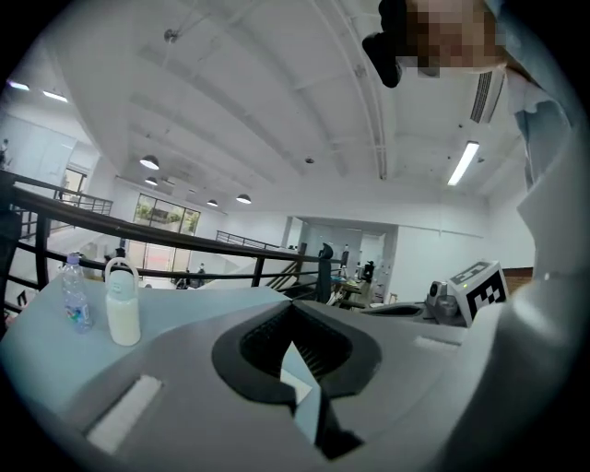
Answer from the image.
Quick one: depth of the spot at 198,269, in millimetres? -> around 5400 mm
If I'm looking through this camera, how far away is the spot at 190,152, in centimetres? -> around 378.9 cm
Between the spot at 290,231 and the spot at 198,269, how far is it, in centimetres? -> around 441.1 cm
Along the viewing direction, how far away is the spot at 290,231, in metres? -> around 5.251 m
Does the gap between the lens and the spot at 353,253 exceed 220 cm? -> yes
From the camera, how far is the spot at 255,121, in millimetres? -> around 2850 mm
